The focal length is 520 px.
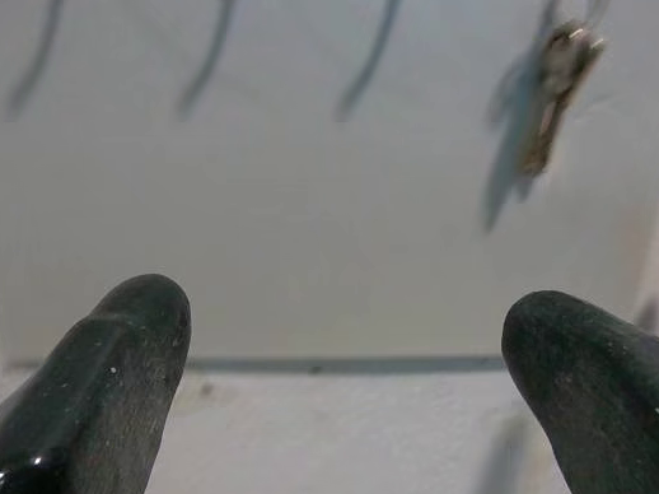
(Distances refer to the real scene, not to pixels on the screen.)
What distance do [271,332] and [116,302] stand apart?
0.15 meters

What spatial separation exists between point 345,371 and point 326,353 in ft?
0.05

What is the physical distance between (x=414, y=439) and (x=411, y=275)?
94 millimetres

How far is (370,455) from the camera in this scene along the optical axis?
0.868ft

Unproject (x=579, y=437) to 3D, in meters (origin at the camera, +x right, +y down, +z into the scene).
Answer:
(0.038, 0.029, 0.079)

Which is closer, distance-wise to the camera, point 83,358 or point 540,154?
point 83,358

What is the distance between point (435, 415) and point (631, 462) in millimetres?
201

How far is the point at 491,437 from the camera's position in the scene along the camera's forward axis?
26.6cm

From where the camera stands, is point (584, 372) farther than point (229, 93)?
No

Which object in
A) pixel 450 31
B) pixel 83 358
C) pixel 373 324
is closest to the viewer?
pixel 83 358

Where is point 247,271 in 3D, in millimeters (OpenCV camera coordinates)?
(-36, 11, 222)

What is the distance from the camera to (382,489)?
273 millimetres

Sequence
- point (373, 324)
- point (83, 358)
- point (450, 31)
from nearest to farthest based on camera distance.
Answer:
point (83, 358), point (450, 31), point (373, 324)

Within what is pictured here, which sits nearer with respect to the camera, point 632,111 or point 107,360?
point 107,360

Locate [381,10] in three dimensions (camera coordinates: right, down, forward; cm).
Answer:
(1.9, -8.6, 19.1)

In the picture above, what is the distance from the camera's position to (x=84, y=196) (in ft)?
0.68

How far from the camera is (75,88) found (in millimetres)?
192

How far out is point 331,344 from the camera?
0.24 meters

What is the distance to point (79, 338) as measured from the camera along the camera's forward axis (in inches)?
2.81

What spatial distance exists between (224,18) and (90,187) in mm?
85

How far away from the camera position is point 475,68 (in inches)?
7.87

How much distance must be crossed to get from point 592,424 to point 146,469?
0.07 meters

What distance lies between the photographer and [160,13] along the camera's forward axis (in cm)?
18.6
